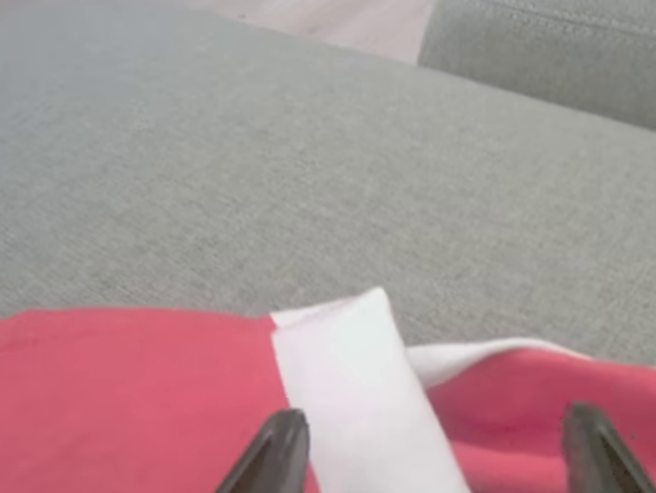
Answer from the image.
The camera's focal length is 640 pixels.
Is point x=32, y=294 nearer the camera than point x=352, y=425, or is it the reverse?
Point x=352, y=425.
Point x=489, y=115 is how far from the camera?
About 28 centimeters.
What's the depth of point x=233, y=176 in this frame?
About 26 centimeters.
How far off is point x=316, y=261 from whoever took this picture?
About 21 centimeters.
